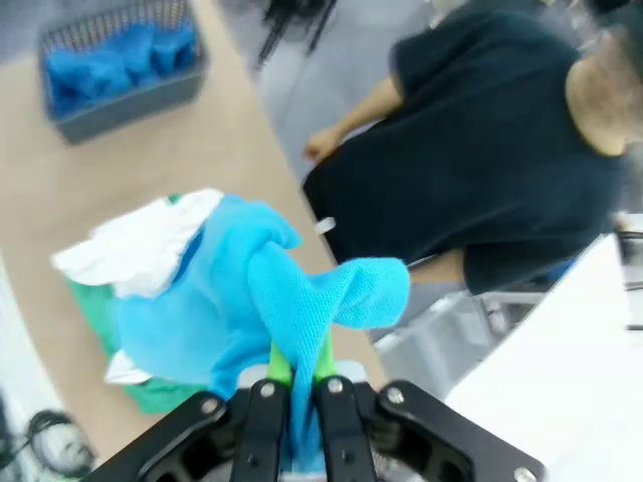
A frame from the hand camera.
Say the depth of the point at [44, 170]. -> 53.3 centimeters
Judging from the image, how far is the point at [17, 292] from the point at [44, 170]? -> 23.2 centimeters
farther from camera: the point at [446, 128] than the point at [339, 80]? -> no
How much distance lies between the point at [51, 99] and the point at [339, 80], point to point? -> 159.2 centimeters
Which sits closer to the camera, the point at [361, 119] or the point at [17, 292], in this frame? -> the point at [17, 292]
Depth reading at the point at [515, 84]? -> 45.6 centimeters
